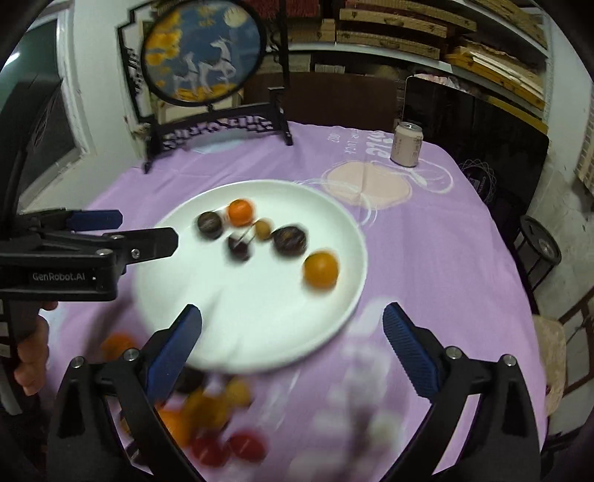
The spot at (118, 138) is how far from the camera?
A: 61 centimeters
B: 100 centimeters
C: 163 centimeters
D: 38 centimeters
B
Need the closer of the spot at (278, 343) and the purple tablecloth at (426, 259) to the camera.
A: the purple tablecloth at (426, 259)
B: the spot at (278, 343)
B
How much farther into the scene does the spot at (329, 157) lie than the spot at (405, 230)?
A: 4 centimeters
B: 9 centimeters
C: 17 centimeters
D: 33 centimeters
C
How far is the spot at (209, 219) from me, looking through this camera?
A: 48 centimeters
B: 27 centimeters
B
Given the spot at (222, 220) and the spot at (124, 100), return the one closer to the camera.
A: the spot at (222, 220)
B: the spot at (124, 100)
A
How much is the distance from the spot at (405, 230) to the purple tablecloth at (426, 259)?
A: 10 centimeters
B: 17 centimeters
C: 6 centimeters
C
